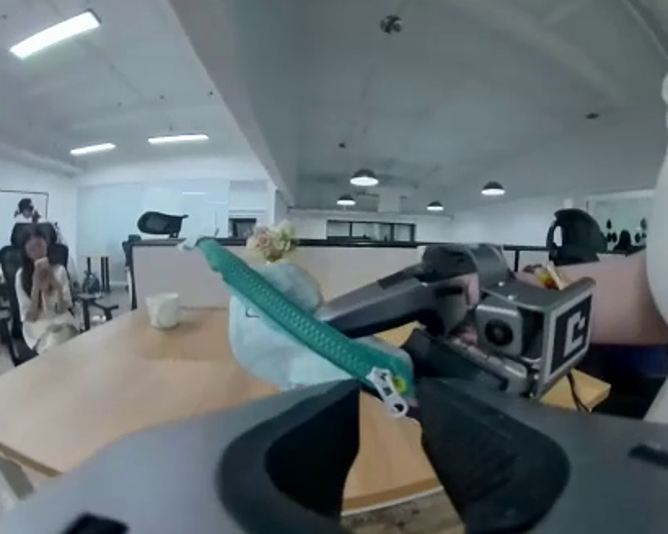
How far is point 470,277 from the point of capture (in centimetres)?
15.9

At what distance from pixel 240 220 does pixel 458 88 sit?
4609 mm

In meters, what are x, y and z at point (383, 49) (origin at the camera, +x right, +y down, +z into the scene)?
(0.480, -2.687, 2.380)

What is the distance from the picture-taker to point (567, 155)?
336.5cm

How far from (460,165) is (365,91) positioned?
10.712 ft

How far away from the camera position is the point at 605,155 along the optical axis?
2.804 m

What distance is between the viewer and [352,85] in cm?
313.1

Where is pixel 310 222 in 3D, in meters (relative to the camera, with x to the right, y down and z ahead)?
(-0.673, -1.242, 6.860)

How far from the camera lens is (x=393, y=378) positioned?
12.7 cm

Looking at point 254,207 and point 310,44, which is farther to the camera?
point 254,207

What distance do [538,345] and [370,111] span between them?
14.914 ft

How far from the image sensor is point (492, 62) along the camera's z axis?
83.45 inches

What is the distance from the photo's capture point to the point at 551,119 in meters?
2.740

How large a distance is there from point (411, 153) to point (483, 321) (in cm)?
579.8

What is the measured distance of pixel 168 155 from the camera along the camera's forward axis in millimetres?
4609

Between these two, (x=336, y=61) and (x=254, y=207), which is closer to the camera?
(x=336, y=61)
